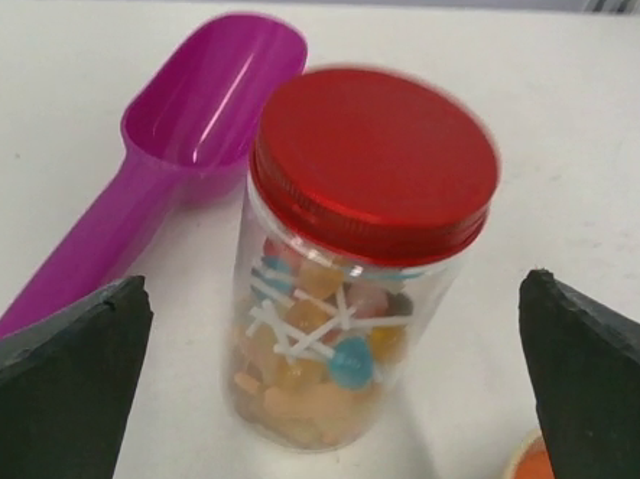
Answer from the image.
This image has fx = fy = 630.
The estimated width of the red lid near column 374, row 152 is 6 cm.
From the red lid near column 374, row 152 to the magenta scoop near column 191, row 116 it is 17 cm.
